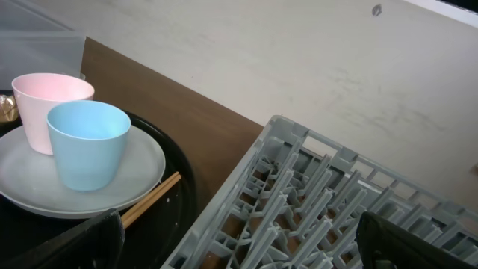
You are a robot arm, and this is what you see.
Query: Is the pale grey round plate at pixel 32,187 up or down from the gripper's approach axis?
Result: down
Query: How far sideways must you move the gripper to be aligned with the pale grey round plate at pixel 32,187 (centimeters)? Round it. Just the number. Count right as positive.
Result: -22
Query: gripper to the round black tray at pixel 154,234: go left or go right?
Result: left
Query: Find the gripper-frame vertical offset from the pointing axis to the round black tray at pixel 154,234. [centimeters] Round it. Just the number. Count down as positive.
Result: 14
